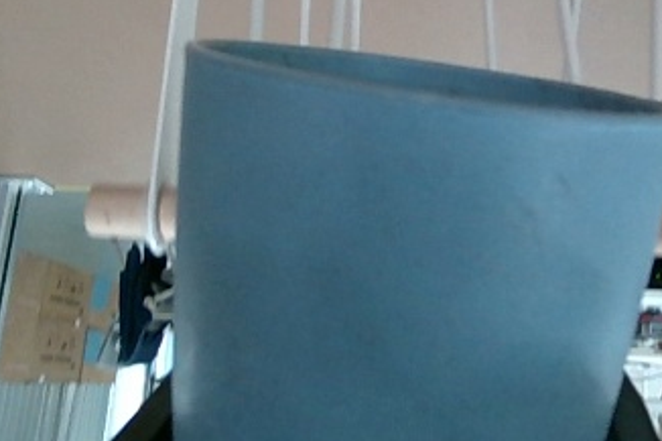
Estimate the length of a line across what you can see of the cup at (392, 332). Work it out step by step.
True size ≈ 6.5 cm
Edges: (176, 320), (626, 347)
Size in the image = sqrt((626 - 176)^2 + (347 - 320)^2) = 451 px
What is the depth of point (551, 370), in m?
0.106
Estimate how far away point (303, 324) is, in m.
0.100
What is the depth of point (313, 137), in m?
0.093
